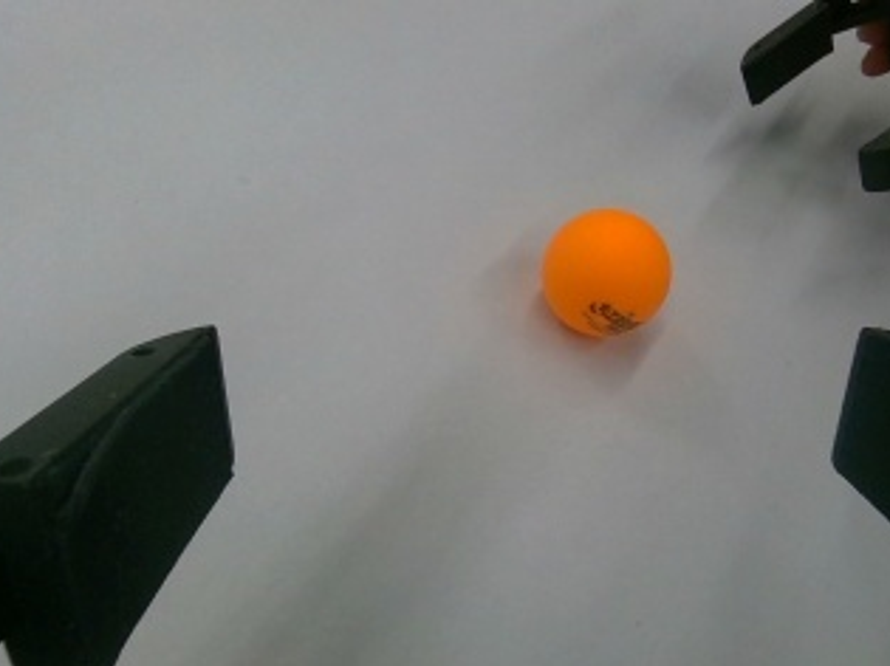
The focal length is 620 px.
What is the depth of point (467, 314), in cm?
20.2
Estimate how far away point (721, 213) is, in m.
0.26
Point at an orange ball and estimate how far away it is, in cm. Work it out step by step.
Location: (606, 269)
Opposite edges: (543, 273), (671, 273)
Size in the image = 671 - 543 = 128 px
True size ≈ 3.8 cm
Depth = focal length * true size / size in the image = 620 * 3.8 / 128 = 18.4 cm
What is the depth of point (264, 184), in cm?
21.5
